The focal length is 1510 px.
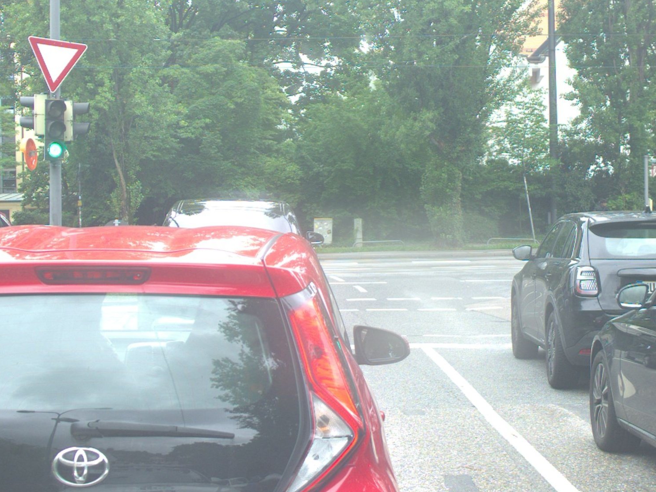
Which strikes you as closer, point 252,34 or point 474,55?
point 474,55

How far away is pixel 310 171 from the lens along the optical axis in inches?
2364

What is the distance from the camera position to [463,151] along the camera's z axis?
52.8 metres

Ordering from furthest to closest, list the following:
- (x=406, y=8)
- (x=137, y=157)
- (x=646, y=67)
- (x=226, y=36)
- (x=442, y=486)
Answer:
(x=226, y=36)
(x=646, y=67)
(x=137, y=157)
(x=406, y=8)
(x=442, y=486)

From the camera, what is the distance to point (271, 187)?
194 feet

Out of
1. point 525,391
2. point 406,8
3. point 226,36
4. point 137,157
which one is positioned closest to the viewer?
point 525,391

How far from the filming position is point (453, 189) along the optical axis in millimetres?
52664

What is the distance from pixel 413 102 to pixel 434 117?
5.04 ft

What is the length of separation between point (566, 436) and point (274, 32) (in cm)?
6353

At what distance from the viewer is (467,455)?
961 cm

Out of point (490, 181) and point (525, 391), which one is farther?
point (490, 181)

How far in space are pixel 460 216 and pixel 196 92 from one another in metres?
13.2

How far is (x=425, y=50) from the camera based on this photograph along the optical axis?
4975 cm

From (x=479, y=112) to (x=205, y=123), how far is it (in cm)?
1182

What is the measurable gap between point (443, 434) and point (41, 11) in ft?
145

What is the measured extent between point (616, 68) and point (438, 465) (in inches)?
2046

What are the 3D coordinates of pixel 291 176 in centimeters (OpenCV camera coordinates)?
(-147, -274, 5982)

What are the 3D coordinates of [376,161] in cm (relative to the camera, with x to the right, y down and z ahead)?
(191, -331, 5991)

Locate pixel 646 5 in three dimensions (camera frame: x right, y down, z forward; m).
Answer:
(12.44, -9.33, 59.30)

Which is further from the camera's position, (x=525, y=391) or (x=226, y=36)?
(x=226, y=36)

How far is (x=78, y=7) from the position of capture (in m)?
49.6

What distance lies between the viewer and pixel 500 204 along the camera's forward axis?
60948mm

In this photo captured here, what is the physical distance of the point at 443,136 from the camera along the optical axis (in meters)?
52.6
